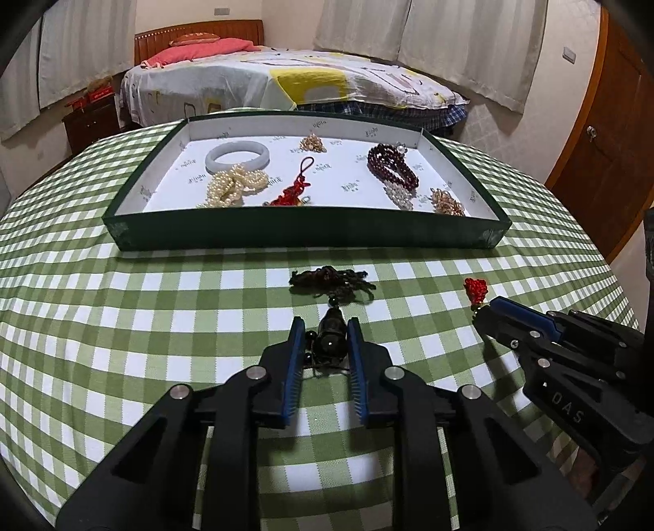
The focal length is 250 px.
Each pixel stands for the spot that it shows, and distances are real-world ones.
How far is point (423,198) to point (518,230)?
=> Roughly 14.0 cm
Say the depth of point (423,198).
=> Roughly 23.8 cm
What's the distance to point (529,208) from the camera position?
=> Roughly 30.0 cm
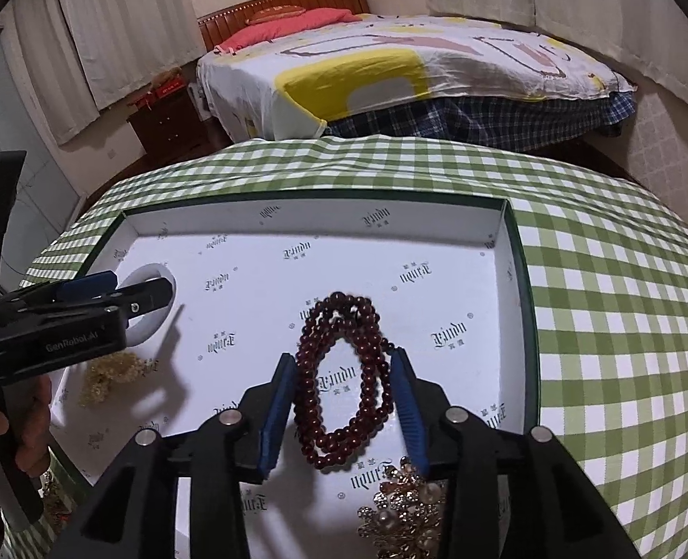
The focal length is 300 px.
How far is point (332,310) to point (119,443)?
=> Roughly 16.4 cm
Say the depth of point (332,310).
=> Roughly 14.6 cm
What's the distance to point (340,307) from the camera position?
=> Roughly 14.2 cm
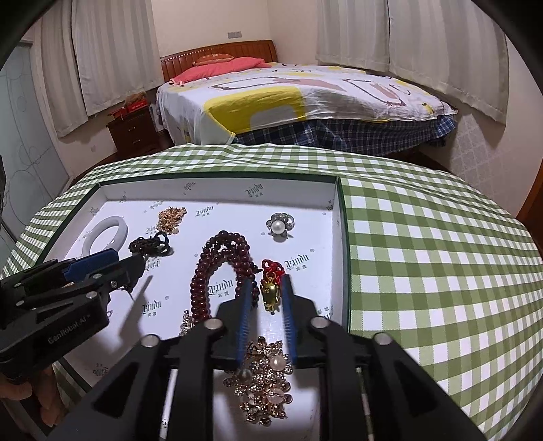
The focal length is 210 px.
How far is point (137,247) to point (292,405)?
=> Roughly 17.9 cm
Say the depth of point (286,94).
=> Roughly 36.9 cm
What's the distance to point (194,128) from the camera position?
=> Roughly 39.5 cm
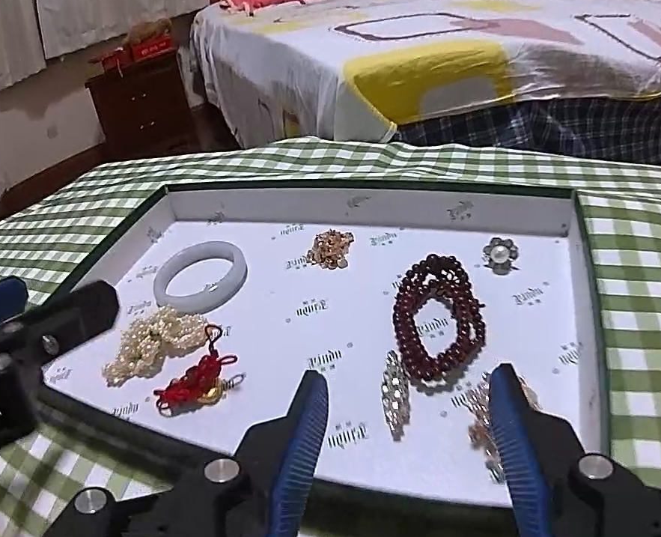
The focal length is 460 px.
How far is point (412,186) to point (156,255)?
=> Roughly 21.1 cm
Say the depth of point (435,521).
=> Roughly 15.3 cm
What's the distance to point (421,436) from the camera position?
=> Roughly 19.1 cm
